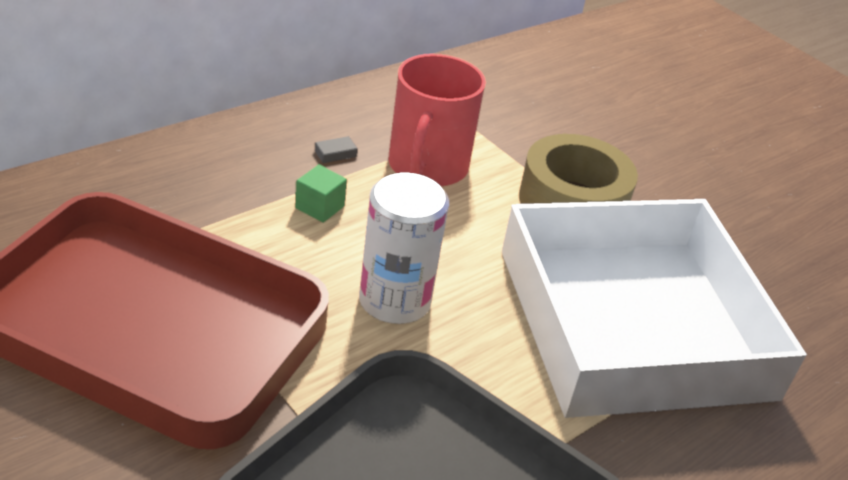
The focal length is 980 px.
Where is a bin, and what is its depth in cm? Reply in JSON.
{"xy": [645, 308], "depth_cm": 91.8}
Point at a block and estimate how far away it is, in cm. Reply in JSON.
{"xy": [336, 149], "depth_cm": 103.9}
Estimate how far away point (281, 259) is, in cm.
91.3
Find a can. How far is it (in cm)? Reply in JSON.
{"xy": [402, 247], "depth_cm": 80.4}
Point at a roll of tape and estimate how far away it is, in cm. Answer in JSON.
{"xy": [576, 167], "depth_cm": 105.3}
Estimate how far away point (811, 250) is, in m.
1.025
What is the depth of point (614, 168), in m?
1.019
